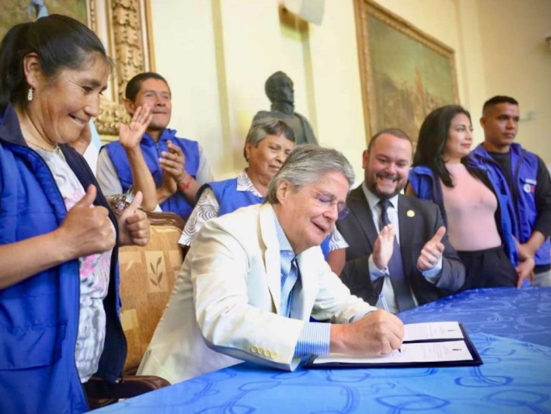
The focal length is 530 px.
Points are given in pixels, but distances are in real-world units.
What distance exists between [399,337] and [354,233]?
141cm

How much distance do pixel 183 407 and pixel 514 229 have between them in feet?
10.7

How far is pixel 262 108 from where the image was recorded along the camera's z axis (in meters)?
4.68

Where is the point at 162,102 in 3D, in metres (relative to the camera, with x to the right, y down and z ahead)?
(-0.66, -0.61, 3.10)

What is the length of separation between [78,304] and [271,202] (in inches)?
29.1

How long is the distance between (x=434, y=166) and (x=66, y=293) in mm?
2499

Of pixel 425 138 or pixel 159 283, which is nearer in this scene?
pixel 159 283

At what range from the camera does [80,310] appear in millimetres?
1426

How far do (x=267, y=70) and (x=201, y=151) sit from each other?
1634 millimetres

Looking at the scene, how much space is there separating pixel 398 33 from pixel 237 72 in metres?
3.58

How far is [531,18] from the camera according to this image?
9.02m

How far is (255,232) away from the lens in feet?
5.41

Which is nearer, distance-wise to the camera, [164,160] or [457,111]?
[164,160]

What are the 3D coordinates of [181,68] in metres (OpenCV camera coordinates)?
(-0.73, -1.07, 4.09)

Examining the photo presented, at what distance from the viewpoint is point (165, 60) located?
3.95 m

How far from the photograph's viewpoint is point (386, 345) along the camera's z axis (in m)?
1.28

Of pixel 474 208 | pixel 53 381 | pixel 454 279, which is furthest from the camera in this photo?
pixel 474 208

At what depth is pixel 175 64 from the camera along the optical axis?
13.2 feet

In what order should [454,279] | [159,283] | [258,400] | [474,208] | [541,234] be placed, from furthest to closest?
[541,234] > [474,208] > [454,279] > [159,283] > [258,400]

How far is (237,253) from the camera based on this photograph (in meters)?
1.53

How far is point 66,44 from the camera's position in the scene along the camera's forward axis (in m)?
1.39

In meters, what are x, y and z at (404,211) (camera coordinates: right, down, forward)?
(0.68, 0.02, 2.77)
